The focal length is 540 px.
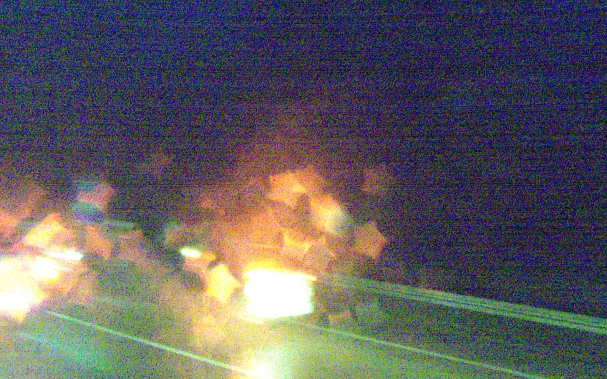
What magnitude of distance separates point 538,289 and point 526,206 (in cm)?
360

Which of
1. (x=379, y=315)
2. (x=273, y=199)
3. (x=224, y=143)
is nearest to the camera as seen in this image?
(x=379, y=315)

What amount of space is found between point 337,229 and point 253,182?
6903 millimetres

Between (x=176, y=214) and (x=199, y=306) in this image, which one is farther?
(x=176, y=214)

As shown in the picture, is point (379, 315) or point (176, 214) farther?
point (176, 214)

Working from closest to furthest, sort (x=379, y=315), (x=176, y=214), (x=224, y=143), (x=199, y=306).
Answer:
(x=199, y=306), (x=379, y=315), (x=176, y=214), (x=224, y=143)

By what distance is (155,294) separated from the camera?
8.37 meters

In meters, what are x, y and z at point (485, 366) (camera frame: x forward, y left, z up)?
(8.24, -2.81, -2.63)

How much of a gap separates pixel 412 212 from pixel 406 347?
48.0 feet

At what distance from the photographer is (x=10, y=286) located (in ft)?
13.9

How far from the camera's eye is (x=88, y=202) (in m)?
20.0

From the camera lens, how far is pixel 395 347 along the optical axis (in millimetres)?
8910

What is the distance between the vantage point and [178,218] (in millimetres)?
27217

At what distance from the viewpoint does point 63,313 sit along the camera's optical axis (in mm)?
4666

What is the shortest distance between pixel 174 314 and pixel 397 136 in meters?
28.0

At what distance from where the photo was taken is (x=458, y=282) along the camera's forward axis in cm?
1740

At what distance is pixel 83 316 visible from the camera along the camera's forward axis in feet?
16.0

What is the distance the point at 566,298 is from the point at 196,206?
69.9ft

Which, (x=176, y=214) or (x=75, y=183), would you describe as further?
(x=176, y=214)

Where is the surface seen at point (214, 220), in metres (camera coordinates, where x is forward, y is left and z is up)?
(25.19, 4.19, -1.42)

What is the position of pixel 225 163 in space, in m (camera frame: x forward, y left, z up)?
(33.00, 4.76, 1.52)

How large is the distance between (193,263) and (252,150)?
1994 cm

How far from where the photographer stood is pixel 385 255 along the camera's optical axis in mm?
20339
